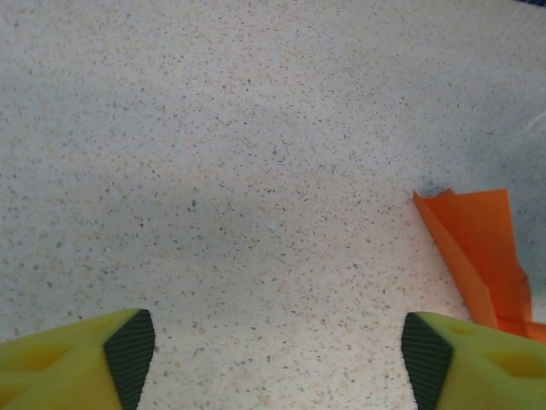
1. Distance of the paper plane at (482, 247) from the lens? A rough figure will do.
0.26 m.
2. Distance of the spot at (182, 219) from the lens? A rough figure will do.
0.25 m.
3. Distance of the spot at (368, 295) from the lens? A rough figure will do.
0.26 m.
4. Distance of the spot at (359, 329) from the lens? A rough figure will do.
0.24 m.
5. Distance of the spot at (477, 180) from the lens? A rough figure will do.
0.33 m.
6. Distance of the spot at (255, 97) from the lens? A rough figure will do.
0.32 m.
